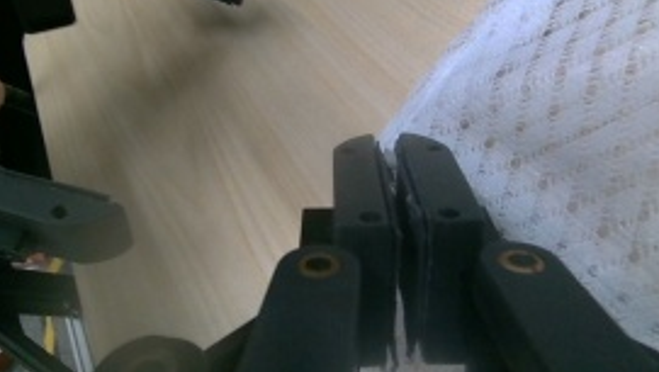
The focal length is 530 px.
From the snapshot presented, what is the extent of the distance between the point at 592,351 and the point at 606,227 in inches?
2.31

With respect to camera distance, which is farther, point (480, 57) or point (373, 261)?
point (480, 57)

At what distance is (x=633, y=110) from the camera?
0.342 feet

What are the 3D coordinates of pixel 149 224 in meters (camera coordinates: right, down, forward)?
(-0.068, 0.014, 0.202)

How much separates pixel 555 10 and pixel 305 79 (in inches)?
3.04

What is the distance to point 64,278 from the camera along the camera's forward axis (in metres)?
1.54

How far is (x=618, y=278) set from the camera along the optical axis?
10.0 centimetres

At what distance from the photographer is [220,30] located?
0.666 ft

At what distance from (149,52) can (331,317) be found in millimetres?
205

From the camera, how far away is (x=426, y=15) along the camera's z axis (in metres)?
0.14

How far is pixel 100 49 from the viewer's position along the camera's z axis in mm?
266

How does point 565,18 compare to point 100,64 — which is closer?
point 565,18

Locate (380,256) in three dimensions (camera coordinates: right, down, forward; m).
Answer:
(0.007, 0.010, 0.076)

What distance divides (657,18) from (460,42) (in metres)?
0.04

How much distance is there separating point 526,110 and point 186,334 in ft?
0.41

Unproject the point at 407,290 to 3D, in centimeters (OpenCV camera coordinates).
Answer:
(1.2, 1.6, 8.4)

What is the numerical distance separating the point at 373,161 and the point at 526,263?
0.108 feet

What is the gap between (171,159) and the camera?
0.20m

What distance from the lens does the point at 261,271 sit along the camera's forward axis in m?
0.16

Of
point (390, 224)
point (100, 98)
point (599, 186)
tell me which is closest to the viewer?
point (390, 224)

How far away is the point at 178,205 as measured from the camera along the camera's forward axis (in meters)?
0.19

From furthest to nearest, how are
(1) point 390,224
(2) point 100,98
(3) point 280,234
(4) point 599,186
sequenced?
(2) point 100,98 → (3) point 280,234 → (4) point 599,186 → (1) point 390,224

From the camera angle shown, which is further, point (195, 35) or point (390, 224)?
point (195, 35)
